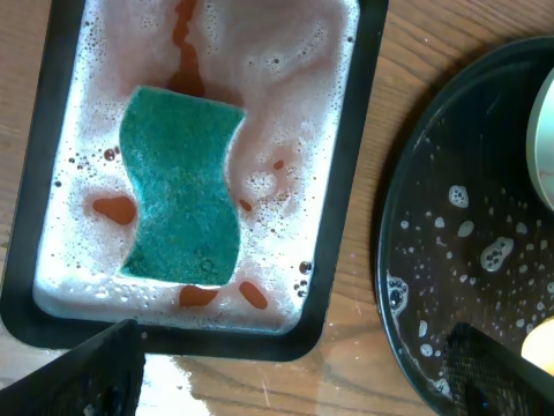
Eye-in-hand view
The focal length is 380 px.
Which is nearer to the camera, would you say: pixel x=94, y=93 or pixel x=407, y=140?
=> pixel x=94, y=93
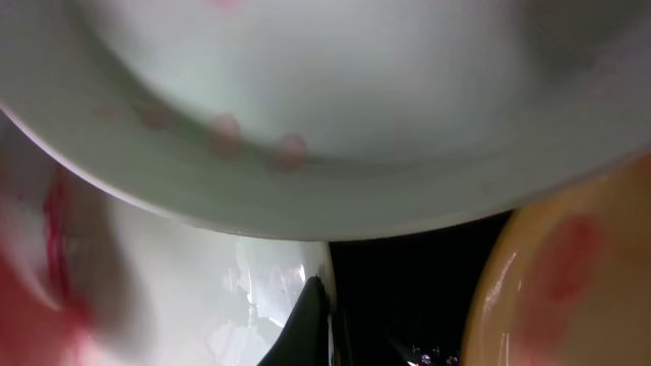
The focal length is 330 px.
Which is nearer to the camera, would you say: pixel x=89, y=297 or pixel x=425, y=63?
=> pixel x=425, y=63
